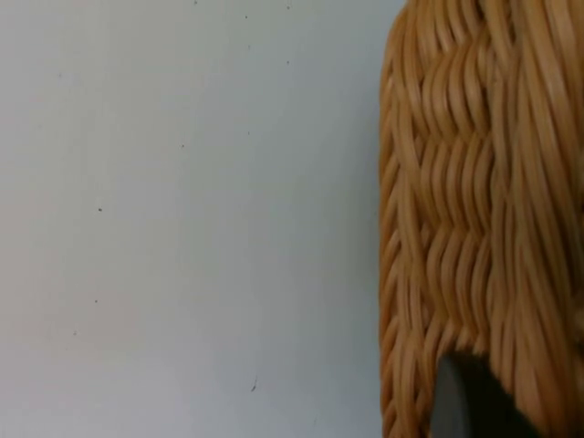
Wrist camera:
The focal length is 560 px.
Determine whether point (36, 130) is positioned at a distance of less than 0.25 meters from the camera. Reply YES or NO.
YES.

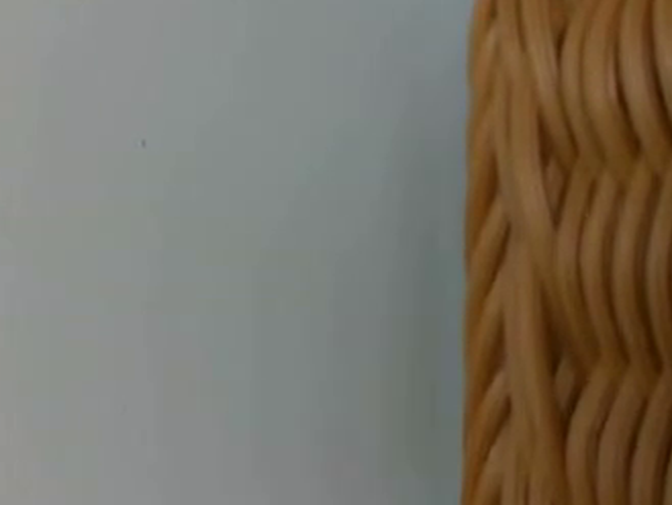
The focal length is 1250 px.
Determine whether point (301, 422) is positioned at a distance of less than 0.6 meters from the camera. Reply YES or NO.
YES.

